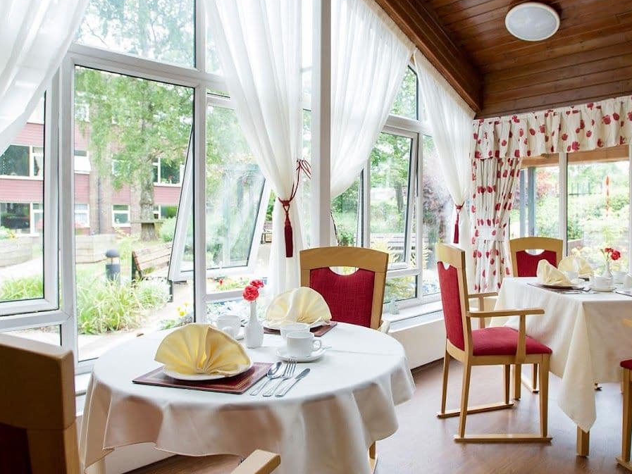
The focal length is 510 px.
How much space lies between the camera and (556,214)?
467 centimetres

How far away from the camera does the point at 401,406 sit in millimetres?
3269

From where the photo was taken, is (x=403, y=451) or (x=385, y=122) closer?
(x=403, y=451)

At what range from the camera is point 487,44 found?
4613mm

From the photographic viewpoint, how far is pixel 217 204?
10.4 ft

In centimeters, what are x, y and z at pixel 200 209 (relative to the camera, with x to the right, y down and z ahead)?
(-67, -16, 305)

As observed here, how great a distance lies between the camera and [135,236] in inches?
112

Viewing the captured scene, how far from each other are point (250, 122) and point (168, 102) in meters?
0.47

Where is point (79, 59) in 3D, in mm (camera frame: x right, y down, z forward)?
(-1156, -875, 2598)

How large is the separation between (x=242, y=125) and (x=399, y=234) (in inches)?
79.5

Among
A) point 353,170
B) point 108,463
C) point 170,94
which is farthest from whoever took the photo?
point 353,170

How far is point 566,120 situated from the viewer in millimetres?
4363

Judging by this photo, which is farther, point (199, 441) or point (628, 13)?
point (628, 13)

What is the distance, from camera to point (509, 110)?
486 cm

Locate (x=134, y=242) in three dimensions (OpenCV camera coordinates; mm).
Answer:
(-982, 31, 2839)

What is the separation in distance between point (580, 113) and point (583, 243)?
1.16 meters

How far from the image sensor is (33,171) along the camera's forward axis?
8.27ft

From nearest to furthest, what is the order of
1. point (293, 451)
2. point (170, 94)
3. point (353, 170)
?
1. point (293, 451)
2. point (170, 94)
3. point (353, 170)

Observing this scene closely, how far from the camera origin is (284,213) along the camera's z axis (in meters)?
3.27

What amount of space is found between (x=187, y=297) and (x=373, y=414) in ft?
6.20

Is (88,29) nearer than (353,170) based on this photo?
Yes

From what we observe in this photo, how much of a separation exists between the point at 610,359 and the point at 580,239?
2.23 m

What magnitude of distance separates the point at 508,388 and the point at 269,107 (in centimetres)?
236
